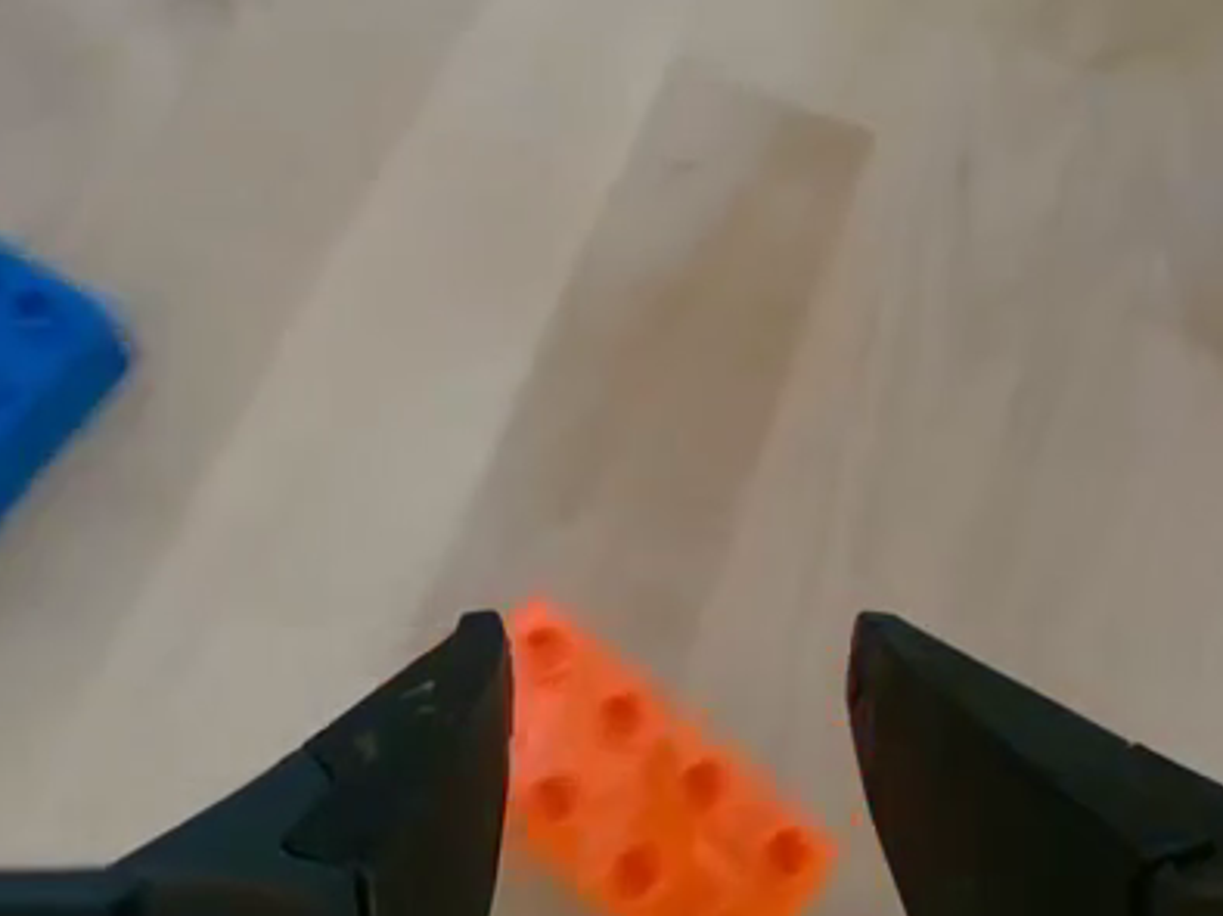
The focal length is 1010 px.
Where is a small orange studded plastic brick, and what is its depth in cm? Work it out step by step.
Location: (650, 818)
Edges: (565, 878), (693, 730)
Size in the image = √((693 − 565)² + (878 − 730)²) = 196 px
True size ≈ 2.9 cm
Depth = focal length × true size / size in the image = 1010 × 2.9 / 196 = 14.9 cm
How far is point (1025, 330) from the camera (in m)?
0.212
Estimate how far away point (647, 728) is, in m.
0.156
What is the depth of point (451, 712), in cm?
8.0
